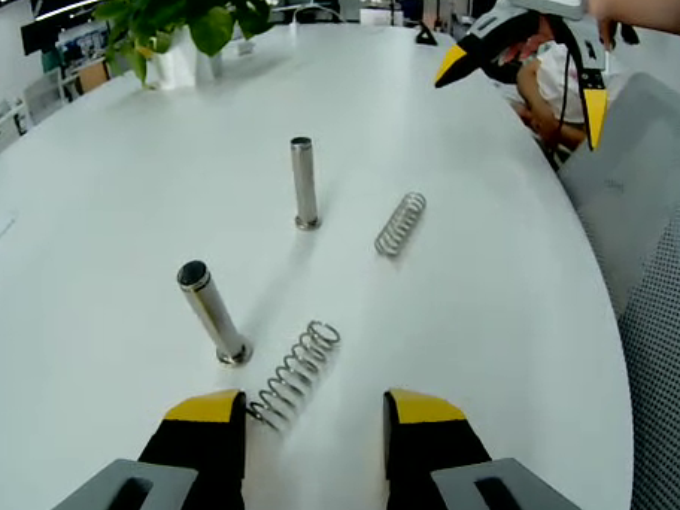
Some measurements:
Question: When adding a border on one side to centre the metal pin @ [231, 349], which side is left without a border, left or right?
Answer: right

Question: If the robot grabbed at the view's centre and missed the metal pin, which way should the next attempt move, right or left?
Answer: left

